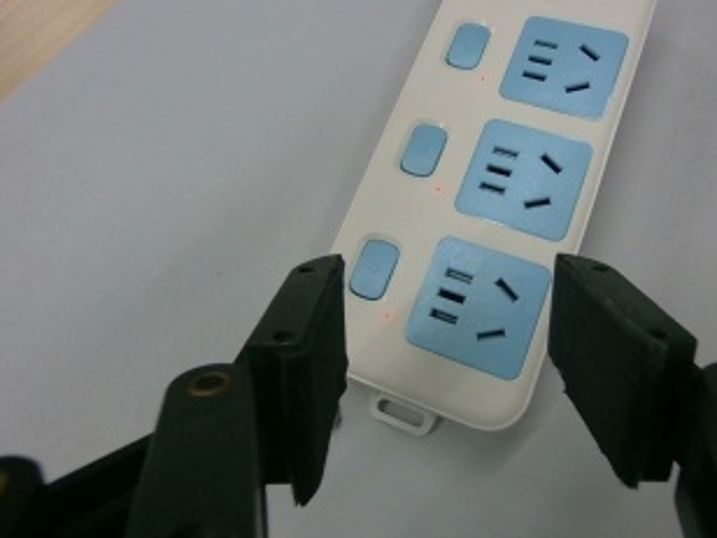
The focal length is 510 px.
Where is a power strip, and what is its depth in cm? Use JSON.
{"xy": [473, 203], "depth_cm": 15.4}
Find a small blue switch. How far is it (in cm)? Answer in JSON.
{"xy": [380, 252], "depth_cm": 15.4}
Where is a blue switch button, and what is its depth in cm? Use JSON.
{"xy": [469, 43], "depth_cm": 17.2}
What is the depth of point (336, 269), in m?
0.10
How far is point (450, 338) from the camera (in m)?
0.14
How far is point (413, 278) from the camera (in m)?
0.15
